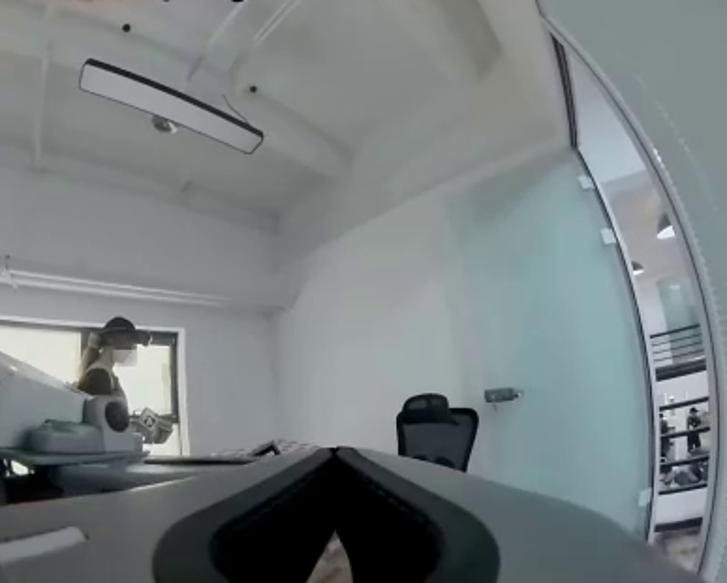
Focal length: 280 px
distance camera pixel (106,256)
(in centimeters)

188.9 cm

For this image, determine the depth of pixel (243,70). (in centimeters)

163.8 cm

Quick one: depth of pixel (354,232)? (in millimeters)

2643 mm

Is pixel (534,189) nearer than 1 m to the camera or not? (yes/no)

no

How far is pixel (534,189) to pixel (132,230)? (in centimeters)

326.6 cm

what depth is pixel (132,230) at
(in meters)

2.129 m

